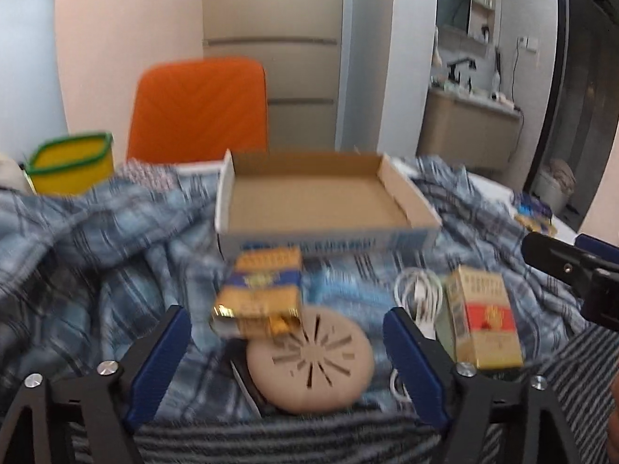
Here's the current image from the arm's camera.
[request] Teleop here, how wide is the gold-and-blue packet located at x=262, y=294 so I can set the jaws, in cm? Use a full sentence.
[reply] The gold-and-blue packet located at x=262, y=294 is approximately 5.6 cm in width.
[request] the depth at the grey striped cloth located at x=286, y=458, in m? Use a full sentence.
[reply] From the viewpoint of this photo, the grey striped cloth located at x=286, y=458 is 0.112 m away.
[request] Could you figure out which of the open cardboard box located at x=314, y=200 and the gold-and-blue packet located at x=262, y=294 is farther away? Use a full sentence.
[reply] Of the open cardboard box located at x=314, y=200 and the gold-and-blue packet located at x=262, y=294, the more remote from the camera is the open cardboard box.
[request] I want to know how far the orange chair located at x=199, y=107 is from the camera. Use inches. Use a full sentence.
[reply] The orange chair located at x=199, y=107 appears at a camera distance of 24.1 in.
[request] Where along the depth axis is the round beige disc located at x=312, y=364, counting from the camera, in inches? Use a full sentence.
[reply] The round beige disc located at x=312, y=364 is at a depth of 6.4 in.
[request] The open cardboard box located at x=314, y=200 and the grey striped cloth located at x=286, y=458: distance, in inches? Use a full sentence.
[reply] distance from the open cardboard box located at x=314, y=200 to the grey striped cloth located at x=286, y=458 is roughly 12.3 in
